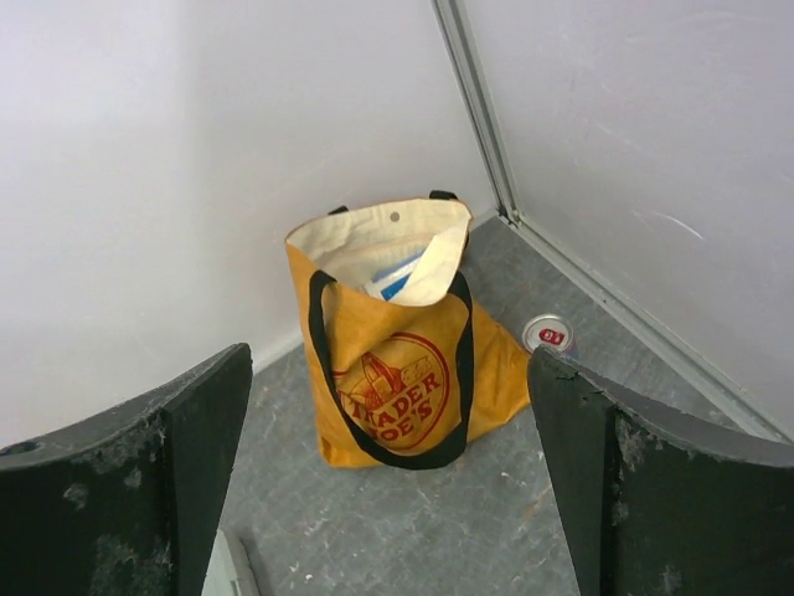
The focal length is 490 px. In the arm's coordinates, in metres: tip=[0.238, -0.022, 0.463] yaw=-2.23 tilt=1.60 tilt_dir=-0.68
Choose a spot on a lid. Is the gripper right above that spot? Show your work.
Lid: pixel (547, 329)
Where the gripper would land: below the image
Gap right in the image ≈ 0.040 m
Gap up in the image ≈ 0.222 m
Image right, in the arm's axes = (cos(yaw), sin(yaw)) = (cos(-2.23), sin(-2.23)) = (-0.612, -0.790)
Image up, in the arm's axes = (-sin(yaw), cos(yaw)) = (0.790, -0.612)
Move = gap right × image right + gap up × image up = 0.040 × (-0.612, -0.790) + 0.222 × (0.790, -0.612) = (0.151, -0.167) m
New position = tip + move = (0.238, -0.022) + (0.151, -0.167) = (0.389, -0.189) m
Length of the move = √(0.151² + (-0.167)²) = 0.225 m
Lined up (within 0.02 m)? 0.225 ≥ 0.02, so no
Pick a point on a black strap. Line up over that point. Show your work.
Black strap: pixel (450, 447)
Where the gripper would land: below the image
Gap right in the image ≈ -0.099 m
Gap up in the image ≈ 0.152 m
Image right, in the arm's axes = (cos(yaw), sin(yaw)) = (cos(-2.23), sin(-2.23)) = (-0.612, -0.790)
Image up, in the arm's axes = (-sin(yaw), cos(yaw)) = (0.790, -0.612)
Move = gap right × image right + gap up × image up = -0.099 × (-0.612, -0.790) + 0.152 × (0.790, -0.612) = (0.181, -0.015) m
New position = tip + move = (0.238, -0.022) + (0.181, -0.015) = (0.419, -0.037) m
Length of the move = √(0.181² + (-0.015)²) = 0.182 m
Lined up to begin with (within 0.02 m)? 0.182 ≥ 0.02, so no
